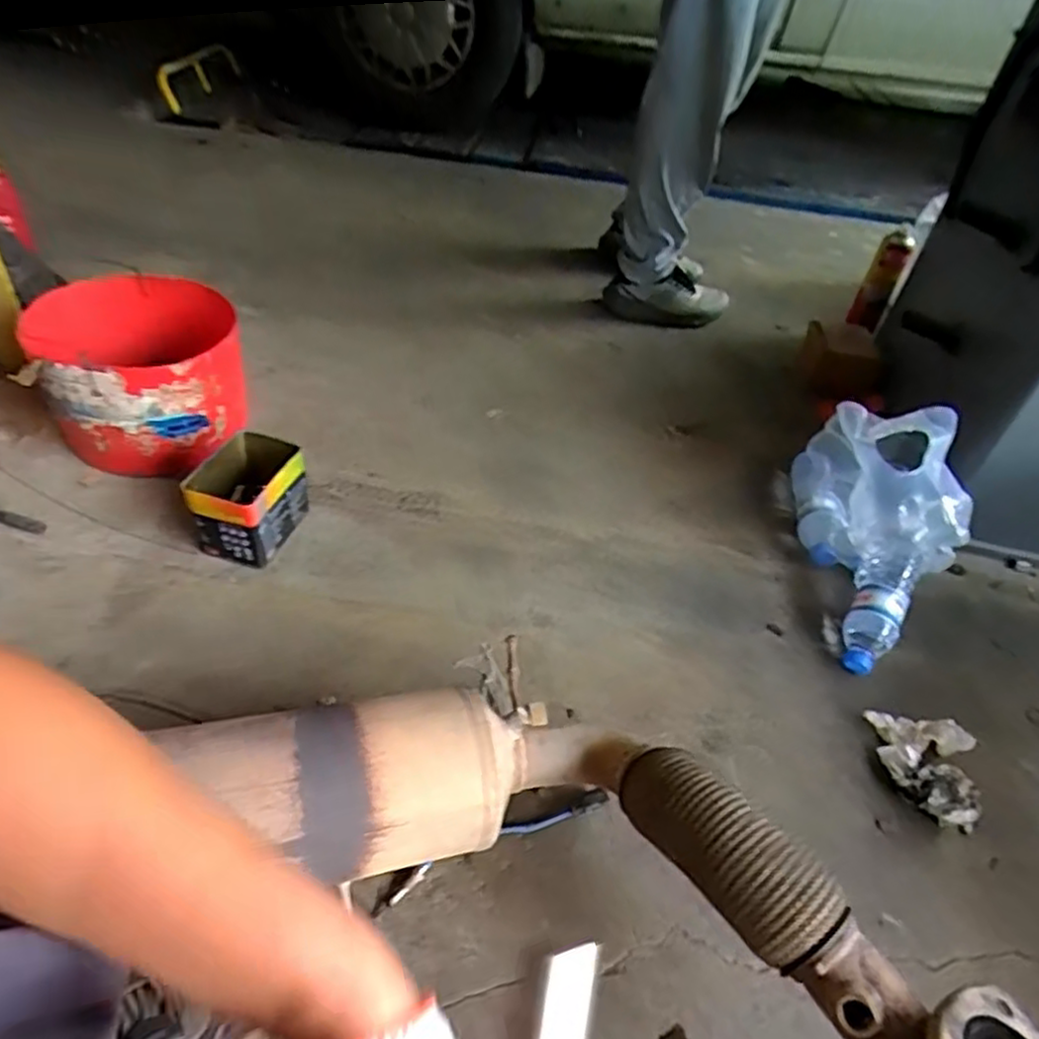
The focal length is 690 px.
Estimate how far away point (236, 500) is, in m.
0.843
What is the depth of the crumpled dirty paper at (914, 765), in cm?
77.3
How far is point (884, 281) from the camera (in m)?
1.456
